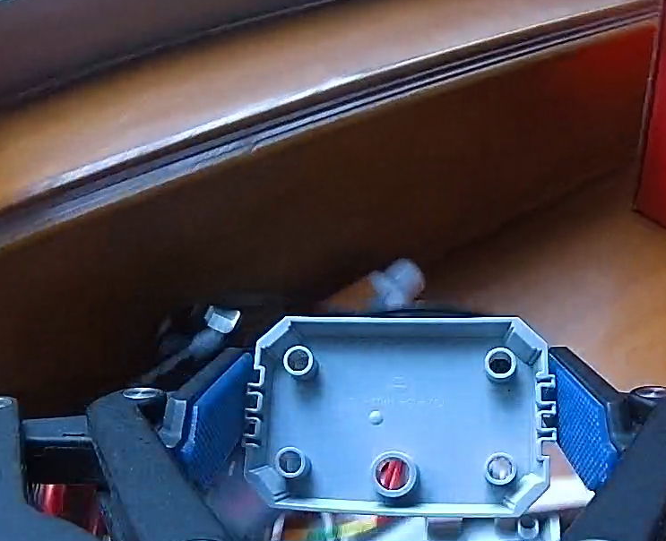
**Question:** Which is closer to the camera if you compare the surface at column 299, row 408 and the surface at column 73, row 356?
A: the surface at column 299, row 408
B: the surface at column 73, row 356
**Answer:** A

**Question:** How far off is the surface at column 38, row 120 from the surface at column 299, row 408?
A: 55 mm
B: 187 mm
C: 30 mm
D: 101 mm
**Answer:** B

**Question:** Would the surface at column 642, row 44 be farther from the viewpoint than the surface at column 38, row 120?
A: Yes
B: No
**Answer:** A

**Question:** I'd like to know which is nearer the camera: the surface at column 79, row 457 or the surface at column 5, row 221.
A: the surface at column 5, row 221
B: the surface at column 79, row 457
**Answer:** B

